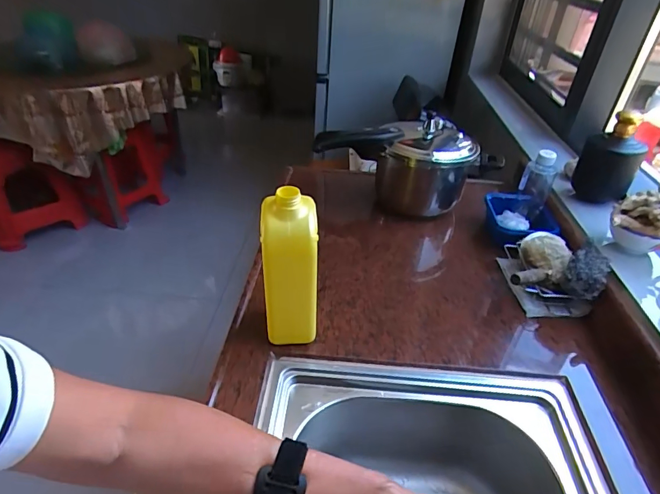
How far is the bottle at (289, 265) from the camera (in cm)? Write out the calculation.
Endpoints: (289, 185), (289, 344)
True size ≈ 22.4 cm
Size in the image = 344 - 185 = 159 px
Focal length ≈ 420 px
Distance = focal length · true size / size in the image = 420 · 22.4 / 159 = 59.2 cm
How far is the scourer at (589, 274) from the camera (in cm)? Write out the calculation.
Endpoints: (596, 246), (574, 296)
True size ≈ 8.9 cm
Size in the image = √((596 - 574)² + (296 - 246)²) = 55 px
Distance = focal length · true size / size in the image = 420 · 8.9 / 55 = 68.0 cm
